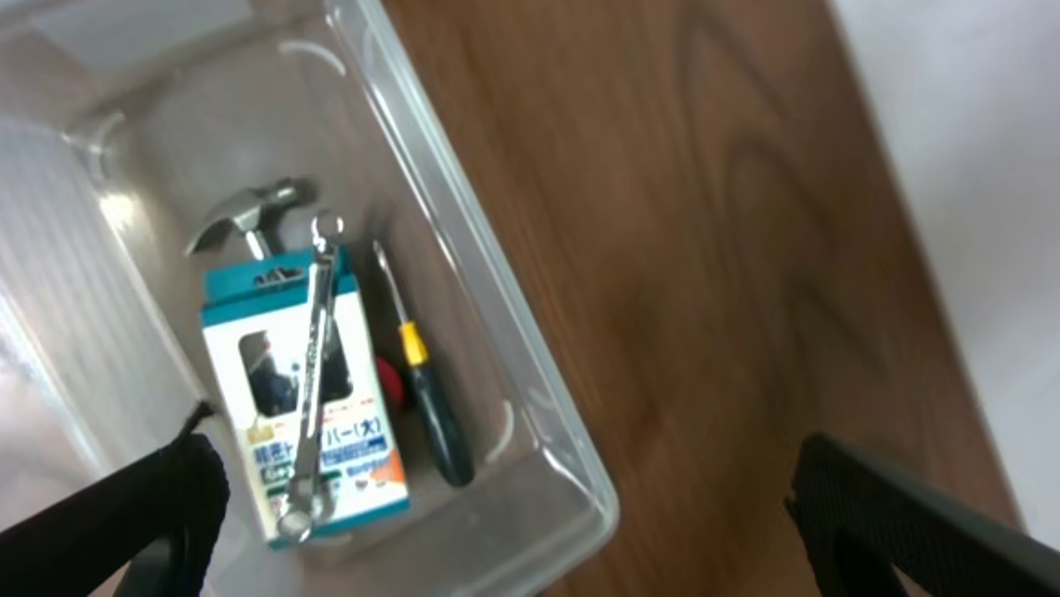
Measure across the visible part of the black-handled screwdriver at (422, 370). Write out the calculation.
True span ≈ 14.9 cm
Edge pixels: (380, 245), (461, 486)
Span in the image = √((461 − 380)² + (486 − 245)²) = 254 px
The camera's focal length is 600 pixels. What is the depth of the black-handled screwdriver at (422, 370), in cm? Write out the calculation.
Depth = focal length × true span ÷ span in the image = 600 × 14.9 ÷ 254 = 35.2 cm
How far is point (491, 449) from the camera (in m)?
0.367
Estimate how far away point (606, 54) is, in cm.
37.6
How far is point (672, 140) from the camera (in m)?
0.386
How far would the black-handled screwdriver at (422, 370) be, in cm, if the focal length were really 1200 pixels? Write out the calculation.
Depth = focal length × true span ÷ span in the image = 1200 × 14.9 ÷ 254 = 70.4 cm
